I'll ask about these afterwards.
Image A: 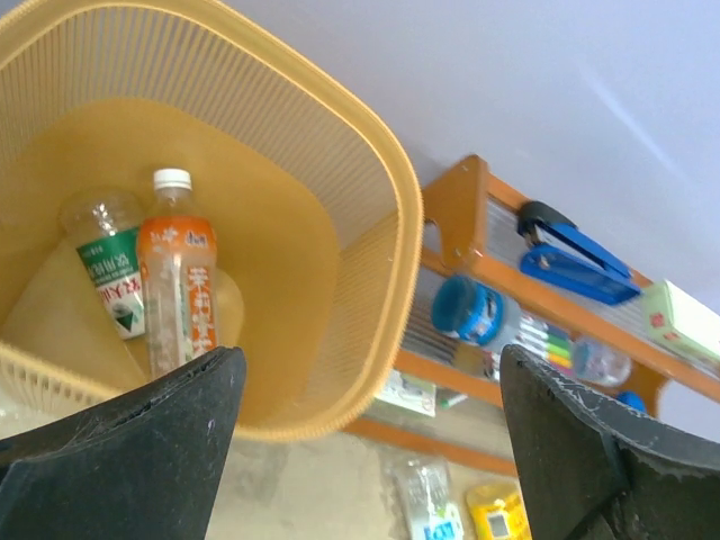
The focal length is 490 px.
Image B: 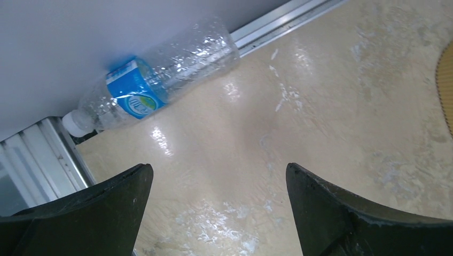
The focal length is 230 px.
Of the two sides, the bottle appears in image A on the left.
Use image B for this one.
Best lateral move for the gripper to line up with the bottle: left.
